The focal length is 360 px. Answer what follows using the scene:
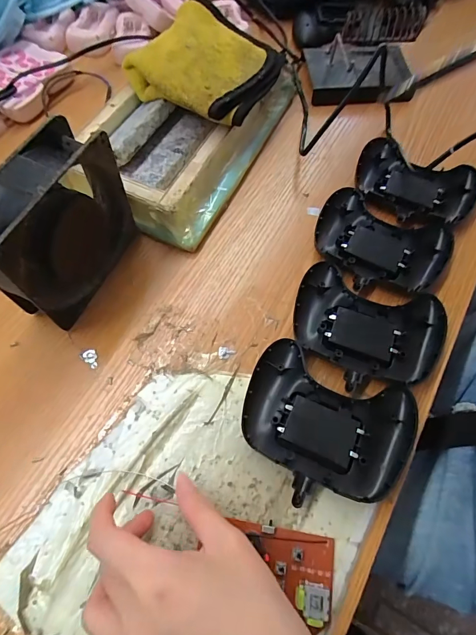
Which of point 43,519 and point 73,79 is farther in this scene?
point 73,79

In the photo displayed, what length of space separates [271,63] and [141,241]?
0.242 metres

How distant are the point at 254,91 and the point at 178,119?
0.277ft

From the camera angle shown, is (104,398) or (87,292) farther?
(87,292)

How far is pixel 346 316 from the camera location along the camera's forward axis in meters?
0.306

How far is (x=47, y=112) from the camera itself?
1.381 feet

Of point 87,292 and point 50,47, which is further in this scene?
point 50,47

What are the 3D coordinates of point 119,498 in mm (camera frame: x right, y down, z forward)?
(-85, 128, 254)

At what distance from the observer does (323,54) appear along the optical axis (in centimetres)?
45.4

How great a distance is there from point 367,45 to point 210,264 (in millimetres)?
376

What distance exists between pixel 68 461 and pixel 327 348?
0.220m

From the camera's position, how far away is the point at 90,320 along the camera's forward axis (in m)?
0.316

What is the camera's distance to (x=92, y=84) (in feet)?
1.459

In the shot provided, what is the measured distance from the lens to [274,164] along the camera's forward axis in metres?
0.402

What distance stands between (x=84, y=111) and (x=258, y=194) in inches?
9.61

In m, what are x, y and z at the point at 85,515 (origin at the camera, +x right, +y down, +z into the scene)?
(-0.106, 0.139, 0.250)

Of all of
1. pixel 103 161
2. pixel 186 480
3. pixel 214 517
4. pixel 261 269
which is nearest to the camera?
pixel 214 517

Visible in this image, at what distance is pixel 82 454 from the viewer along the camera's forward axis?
0.882 feet

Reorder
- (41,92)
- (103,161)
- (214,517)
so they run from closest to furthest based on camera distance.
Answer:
(214,517) → (103,161) → (41,92)

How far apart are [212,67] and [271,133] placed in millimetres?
91

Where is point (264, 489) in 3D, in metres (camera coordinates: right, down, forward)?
(0.019, 0.125, 0.259)

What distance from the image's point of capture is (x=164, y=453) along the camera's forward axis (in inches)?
10.59

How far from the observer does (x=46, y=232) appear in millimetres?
262
